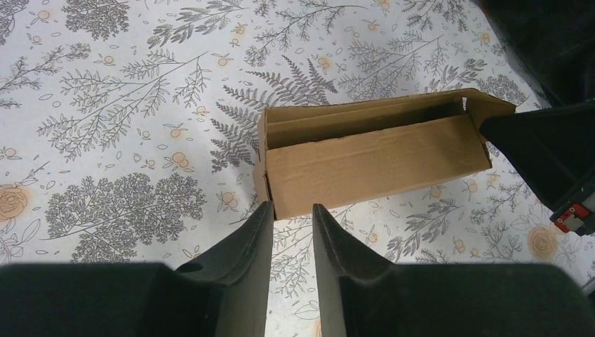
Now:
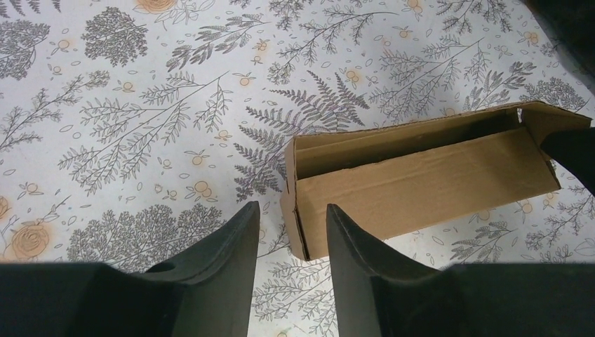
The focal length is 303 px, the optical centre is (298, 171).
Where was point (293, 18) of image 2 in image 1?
[270, 6]
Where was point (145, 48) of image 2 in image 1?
[127, 25]
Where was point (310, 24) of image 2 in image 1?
[286, 12]
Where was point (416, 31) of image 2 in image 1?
[383, 25]
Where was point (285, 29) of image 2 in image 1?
[263, 15]
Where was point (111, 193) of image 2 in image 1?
[90, 160]
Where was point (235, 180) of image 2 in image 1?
[211, 152]
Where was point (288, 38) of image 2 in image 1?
[265, 24]
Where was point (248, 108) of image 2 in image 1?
[225, 87]
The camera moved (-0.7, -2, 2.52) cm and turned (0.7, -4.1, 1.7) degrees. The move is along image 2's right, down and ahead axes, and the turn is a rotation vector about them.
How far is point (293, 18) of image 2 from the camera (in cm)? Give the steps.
In image 1: (270, 6)
Lens distortion: small
With the camera's turn undone = (270, 6) rotated by (-0.7, 4.1, -1.7) degrees = (287, 12)
Shift in x = 287 − 293 = -6 px, too small to triangulate
Depth ≈ 31.0 cm
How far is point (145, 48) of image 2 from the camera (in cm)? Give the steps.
In image 1: (127, 25)
Lens distortion: small
With the camera's turn undone = (127, 25) rotated by (-0.7, 4.1, -1.7) degrees = (151, 39)
Shift in y = 39 − 48 = -9 px, too small to triangulate
Depth ≈ 28.7 cm
